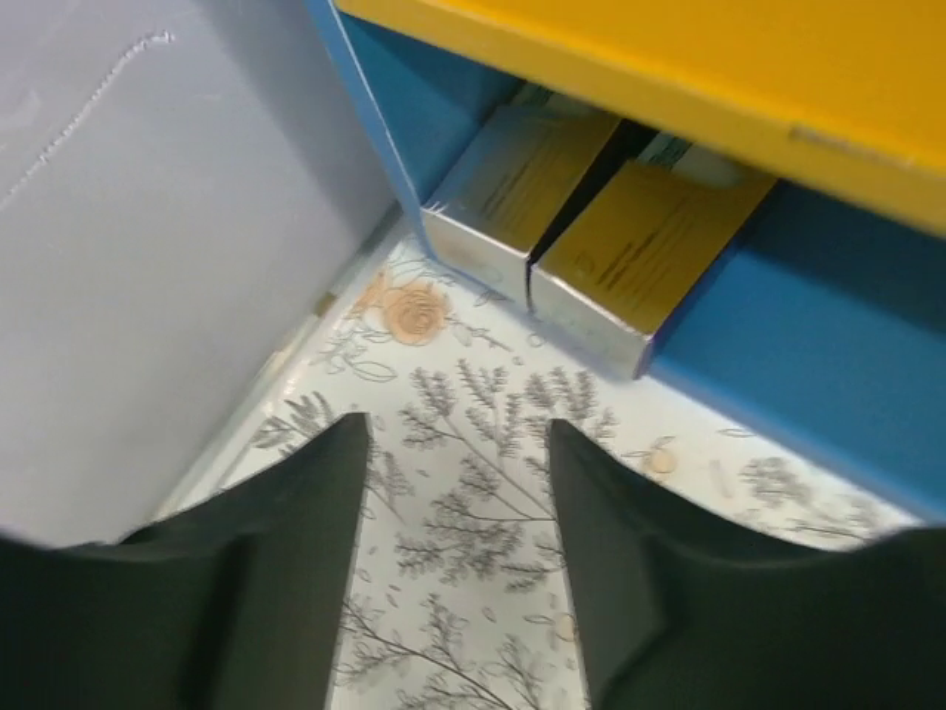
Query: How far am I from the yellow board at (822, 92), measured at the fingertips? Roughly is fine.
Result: ~10 centimeters.
